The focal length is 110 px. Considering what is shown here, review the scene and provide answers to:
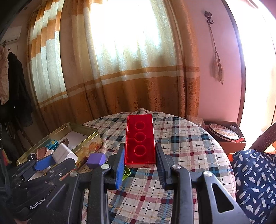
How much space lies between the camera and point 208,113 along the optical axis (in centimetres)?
71.4

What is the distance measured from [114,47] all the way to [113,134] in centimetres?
58.3

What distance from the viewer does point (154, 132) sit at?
31.1cm

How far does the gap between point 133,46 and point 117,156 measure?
27.39 inches

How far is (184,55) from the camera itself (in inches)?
19.45

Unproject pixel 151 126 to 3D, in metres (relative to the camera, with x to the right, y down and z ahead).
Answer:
(0.016, 0.017, 0.124)

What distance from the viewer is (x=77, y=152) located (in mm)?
213

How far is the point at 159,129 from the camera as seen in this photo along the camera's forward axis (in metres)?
0.318

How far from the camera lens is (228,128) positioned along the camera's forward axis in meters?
0.597

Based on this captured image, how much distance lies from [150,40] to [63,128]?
2.228 feet

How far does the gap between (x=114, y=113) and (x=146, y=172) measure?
634 millimetres

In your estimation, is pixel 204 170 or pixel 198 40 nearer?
pixel 204 170

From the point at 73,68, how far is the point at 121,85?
416 millimetres

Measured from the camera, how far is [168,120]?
1.152 ft

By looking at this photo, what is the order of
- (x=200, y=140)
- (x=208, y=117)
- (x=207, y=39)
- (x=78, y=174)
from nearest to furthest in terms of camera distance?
1. (x=78, y=174)
2. (x=200, y=140)
3. (x=207, y=39)
4. (x=208, y=117)

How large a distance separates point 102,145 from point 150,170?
0.167 m

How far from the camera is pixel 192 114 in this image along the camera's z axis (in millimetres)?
596

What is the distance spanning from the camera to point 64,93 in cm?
82.3

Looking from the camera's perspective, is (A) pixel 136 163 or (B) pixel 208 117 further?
(B) pixel 208 117

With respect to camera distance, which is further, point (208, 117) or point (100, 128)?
point (208, 117)

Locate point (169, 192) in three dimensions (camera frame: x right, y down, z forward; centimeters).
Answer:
(5.2, 13.2, 13.3)

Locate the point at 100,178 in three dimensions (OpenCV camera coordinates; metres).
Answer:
(-0.027, 0.046, 0.061)

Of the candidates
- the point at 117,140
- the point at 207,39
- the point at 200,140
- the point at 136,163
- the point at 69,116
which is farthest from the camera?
the point at 69,116
